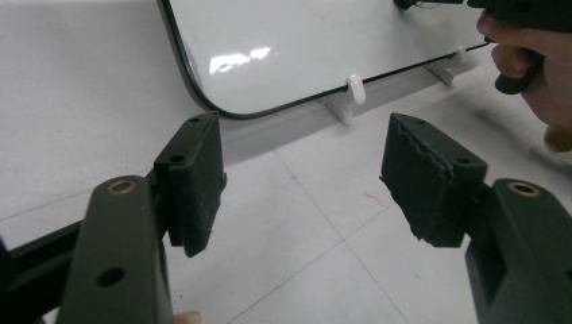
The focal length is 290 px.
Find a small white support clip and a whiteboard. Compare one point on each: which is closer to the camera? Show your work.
Small white support clip: pixel (341, 101), depth ~ 22.6 cm
Whiteboard: pixel (273, 51), depth ~ 17.9 cm
Depths: 17.9 < 22.6
Closer to the camera: whiteboard
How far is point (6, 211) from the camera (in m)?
0.135
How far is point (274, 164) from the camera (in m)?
0.193
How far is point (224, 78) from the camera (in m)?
0.161
